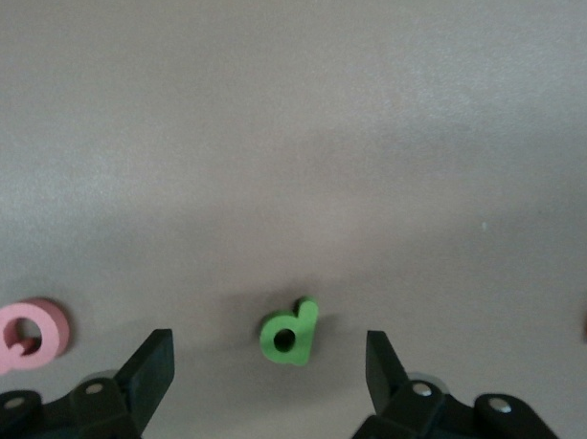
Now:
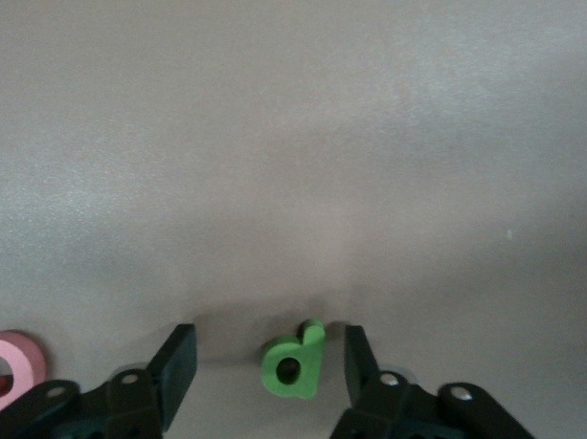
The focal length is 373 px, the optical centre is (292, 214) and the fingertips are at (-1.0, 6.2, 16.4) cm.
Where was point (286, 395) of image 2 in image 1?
[282, 362]
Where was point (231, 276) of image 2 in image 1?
[236, 256]
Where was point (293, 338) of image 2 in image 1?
[290, 311]
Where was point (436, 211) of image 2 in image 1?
[419, 204]
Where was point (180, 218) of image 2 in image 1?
[193, 202]
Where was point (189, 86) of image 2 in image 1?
[204, 85]
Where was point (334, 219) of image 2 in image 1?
[329, 208]
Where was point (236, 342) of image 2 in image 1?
[238, 314]
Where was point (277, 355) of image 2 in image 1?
[274, 326]
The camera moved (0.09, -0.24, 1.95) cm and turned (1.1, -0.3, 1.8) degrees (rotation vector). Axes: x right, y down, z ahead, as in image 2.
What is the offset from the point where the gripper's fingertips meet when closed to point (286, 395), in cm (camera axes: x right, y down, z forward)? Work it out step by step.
In image 1: (282, 362)
Lens distortion: small, but the parallax is too slight for a reliable depth
Depth ≈ 15.2 cm
Right of the camera = (x − centre x) × depth / focal length = (286 − 292) × 15.2 / 373 = -0.2 cm
Down from the camera = (y − centre y) × depth / focal length = (395 − 214) × 15.2 / 373 = 7.4 cm
Offset = (right, down, depth) − fingertips = (-0.2, 7.4, 15.2) − (-1.0, 6.2, 16.4) = (0.8, 1.2, -1.2) cm
If I closed now, would that point be between the fingertips? maybe
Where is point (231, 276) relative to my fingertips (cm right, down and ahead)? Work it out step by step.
In image 1: (236, 256)
Lens distortion: small, but the parallax is too slight for a reliable depth
Depth ≈ 15.4 cm
Right of the camera = (x − centre x) × depth / focal length = (231 − 292) × 15.4 / 373 = -2.5 cm
Down from the camera = (y − centre y) × depth / focal length = (276 − 214) × 15.4 / 373 = 2.6 cm
Offset = (right, down, depth) − fingertips = (-2.5, 2.6, 15.4) − (-1.0, 6.2, 16.4) = (-1.5, -3.6, -1.0) cm
If I closed now, would that point be between the fingertips? no
